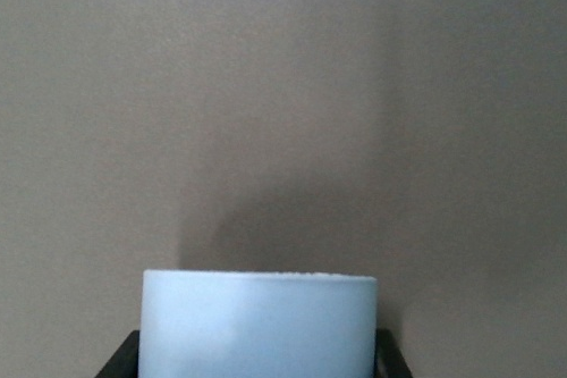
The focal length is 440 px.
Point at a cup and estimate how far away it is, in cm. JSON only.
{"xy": [254, 360], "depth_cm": 10.6}
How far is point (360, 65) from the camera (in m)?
0.183
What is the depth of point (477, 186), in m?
0.178
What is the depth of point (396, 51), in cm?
18.2
